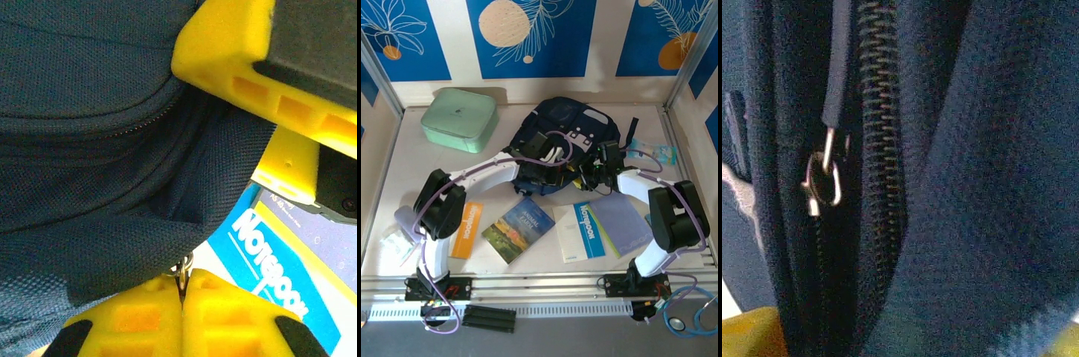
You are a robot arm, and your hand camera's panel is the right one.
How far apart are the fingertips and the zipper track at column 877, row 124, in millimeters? 49 mm
